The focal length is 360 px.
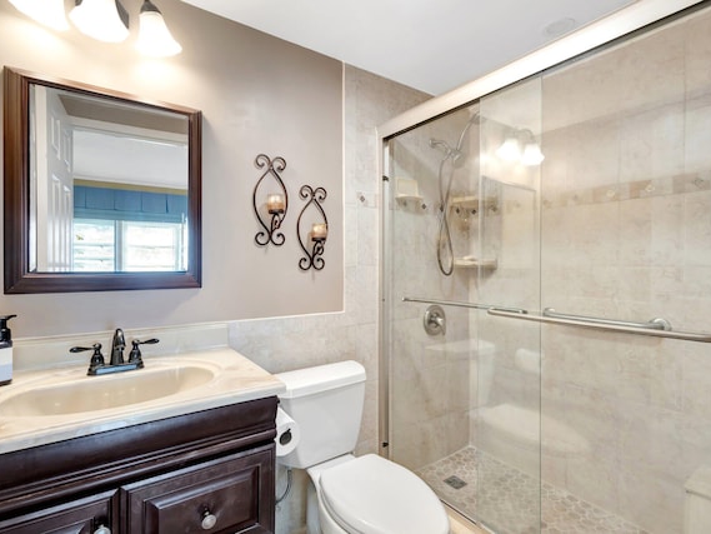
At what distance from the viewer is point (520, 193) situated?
1.74m

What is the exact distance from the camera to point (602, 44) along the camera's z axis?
1.20 m

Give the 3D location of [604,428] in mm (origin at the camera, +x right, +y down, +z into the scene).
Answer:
(1239, 805, 1847)

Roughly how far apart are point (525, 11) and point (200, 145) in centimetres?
143

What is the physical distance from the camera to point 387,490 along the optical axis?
134 cm

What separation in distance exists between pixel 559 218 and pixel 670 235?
468 mm

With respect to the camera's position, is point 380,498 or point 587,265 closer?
point 380,498

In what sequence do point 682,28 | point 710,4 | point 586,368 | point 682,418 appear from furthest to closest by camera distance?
point 586,368 > point 682,418 > point 682,28 > point 710,4

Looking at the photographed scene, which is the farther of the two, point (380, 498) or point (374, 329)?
point (374, 329)

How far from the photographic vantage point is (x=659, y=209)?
1652mm

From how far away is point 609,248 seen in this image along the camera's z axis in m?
1.82

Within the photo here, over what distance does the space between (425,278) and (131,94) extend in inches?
64.2

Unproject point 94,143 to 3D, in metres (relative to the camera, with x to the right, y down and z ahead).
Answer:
(-0.92, -0.44, 1.25)

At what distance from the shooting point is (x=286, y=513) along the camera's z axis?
1626mm

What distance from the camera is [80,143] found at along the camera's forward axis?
1227 millimetres

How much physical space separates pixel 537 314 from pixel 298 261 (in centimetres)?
113

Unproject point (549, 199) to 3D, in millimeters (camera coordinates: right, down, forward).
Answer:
(1027, -359, 1958)

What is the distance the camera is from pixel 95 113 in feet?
4.11

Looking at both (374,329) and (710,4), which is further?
(374,329)

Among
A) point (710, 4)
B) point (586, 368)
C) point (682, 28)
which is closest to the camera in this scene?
point (710, 4)

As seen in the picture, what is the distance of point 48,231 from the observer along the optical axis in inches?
45.7

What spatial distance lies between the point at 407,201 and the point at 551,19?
1003mm

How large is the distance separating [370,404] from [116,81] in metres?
1.85
